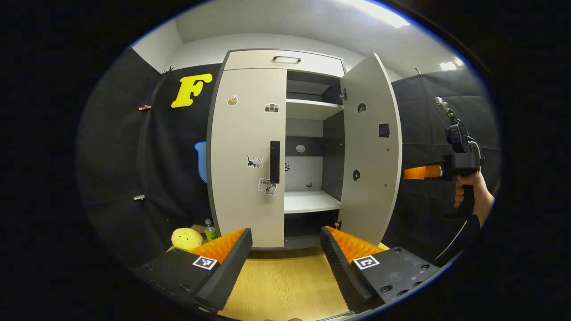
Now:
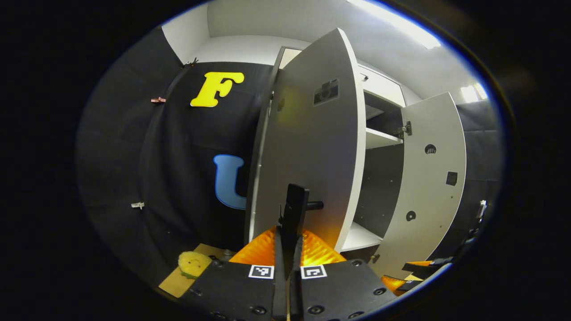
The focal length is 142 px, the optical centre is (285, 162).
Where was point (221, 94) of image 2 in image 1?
[195, 94]
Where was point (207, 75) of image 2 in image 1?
[181, 80]
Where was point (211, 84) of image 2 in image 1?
[186, 87]
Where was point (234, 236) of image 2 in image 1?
hidden
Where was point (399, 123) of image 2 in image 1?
[339, 92]
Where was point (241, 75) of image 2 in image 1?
[209, 75]
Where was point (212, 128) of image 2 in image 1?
[190, 122]
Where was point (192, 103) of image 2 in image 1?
[172, 105]
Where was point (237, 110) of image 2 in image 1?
[208, 105]
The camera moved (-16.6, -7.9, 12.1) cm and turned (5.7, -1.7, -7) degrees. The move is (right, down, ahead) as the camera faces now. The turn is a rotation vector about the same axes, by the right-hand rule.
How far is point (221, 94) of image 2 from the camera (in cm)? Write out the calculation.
Same point in image 1: (195, 94)
Lens distortion: too large to triangulate
Depth by eye ≈ 69.1 cm
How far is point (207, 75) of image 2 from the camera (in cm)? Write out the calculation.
Same point in image 1: (181, 80)
Lens distortion: too large to triangulate
Depth by eye ≈ 67.5 cm
